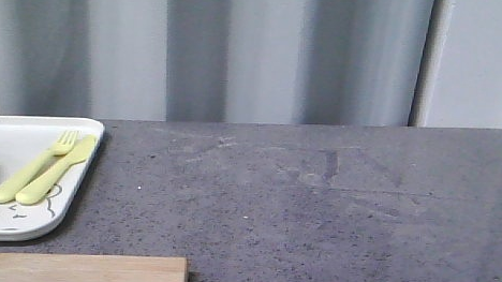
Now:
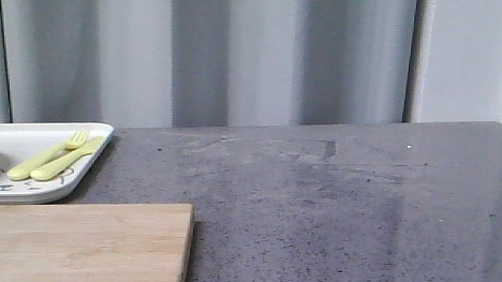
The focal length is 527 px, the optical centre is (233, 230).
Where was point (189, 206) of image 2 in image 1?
[182, 261]
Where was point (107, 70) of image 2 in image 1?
[98, 56]
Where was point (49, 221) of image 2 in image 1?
[35, 281]
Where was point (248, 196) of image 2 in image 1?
[244, 235]
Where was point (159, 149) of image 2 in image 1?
[152, 156]
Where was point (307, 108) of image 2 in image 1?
[309, 101]
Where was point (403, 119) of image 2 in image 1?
[409, 122]
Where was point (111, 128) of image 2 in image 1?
[101, 126]
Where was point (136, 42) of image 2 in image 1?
[130, 28]
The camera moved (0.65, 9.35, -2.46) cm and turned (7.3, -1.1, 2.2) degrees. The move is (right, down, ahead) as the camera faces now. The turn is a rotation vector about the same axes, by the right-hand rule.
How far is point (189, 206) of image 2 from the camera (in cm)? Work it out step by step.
Same point in image 1: (182, 261)
Lens distortion: small
Corrected for the turn = (182, 261) rotated by (-7.3, 1.1, -2.2) degrees = (194, 331)
Shift in y = 331 - 206 = 125 px
Pixels from centre = 331 - 230 = 101 px
Depth = (focal length * move down - pixels from centre * move ahead) / shift = (527 * 9.35 - 101 * (-2.46)) / 125 = (4927.45 - (-248.46)) / 125 = 5175.91 / 125 = 41.4 cm
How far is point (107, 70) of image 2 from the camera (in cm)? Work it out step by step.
Same point in image 1: (98, 56)
Lens distortion: small
Corrected for the turn = (98, 56) rotated by (-7.3, 1.1, -2.2) degrees = (108, 133)
Shift in y = 133 - 70 = 63 px
Pixels from centre = 133 - 230 = -97 px
Depth = (focal length * move down - pixels from centre * move ahead) / shift = (527 * 9.35 - (-97) * (-2.46)) / 63 = (4927.45 - 238.62) / 63 = 4688.83 / 63 = 74.4 cm
